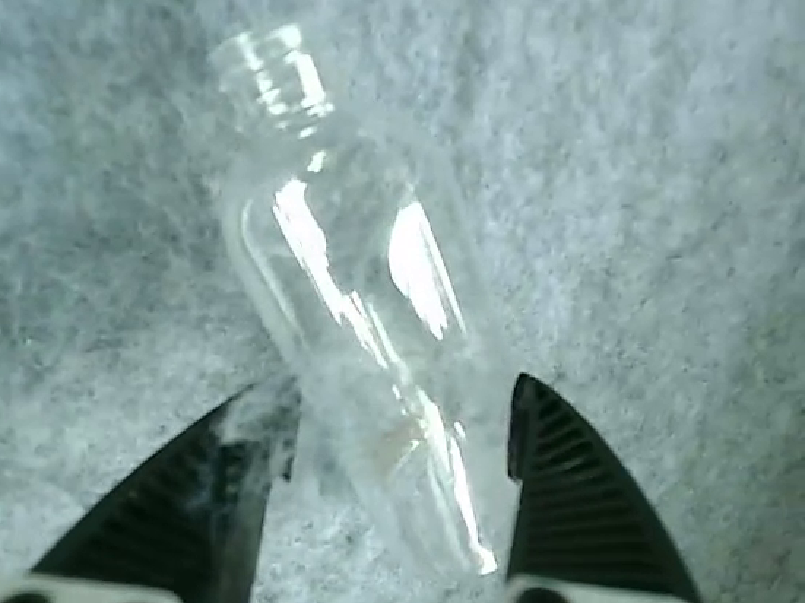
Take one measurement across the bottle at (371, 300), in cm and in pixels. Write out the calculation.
Physical span ≈ 5.0 cm
Opposite edges: (272, 335), (477, 265)
Apparent span = √((477 − 272)² + (335 − 265)²) = 217 px
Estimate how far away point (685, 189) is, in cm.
17.6
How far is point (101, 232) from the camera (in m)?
0.120
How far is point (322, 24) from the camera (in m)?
0.123
